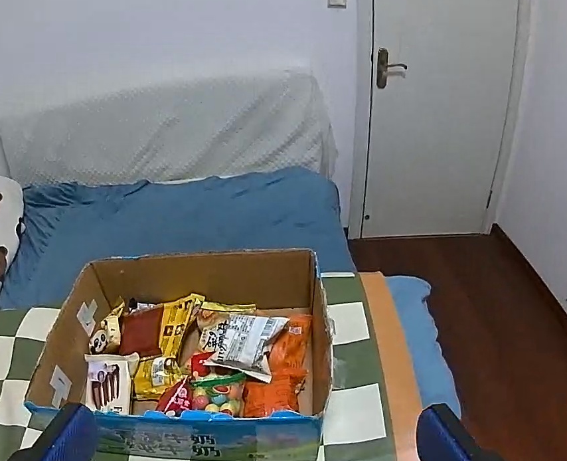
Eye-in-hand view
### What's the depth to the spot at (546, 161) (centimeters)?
150.3 centimeters.

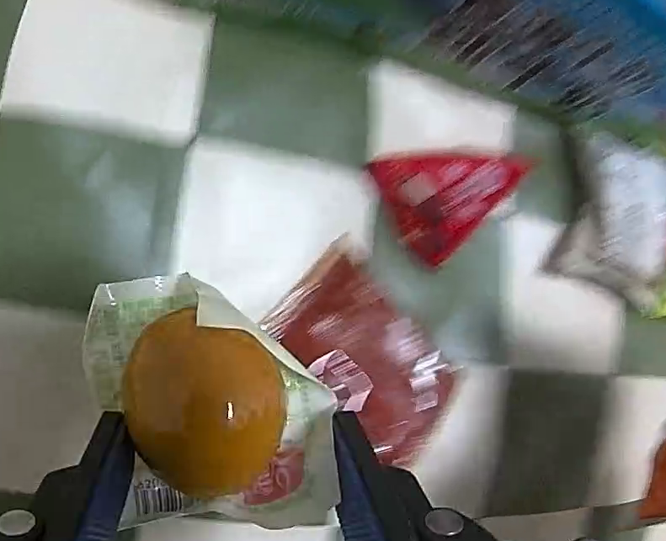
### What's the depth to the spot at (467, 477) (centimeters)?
23.5 centimeters.

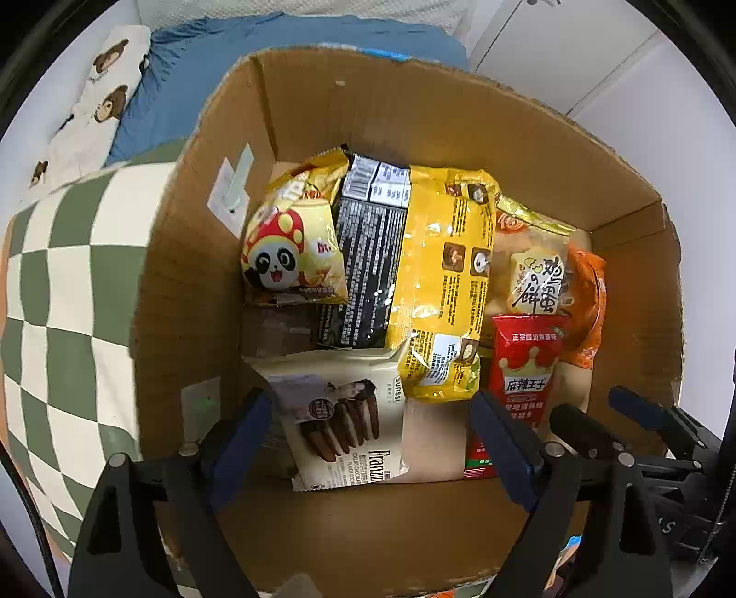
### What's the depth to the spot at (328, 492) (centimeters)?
16.4 centimeters.

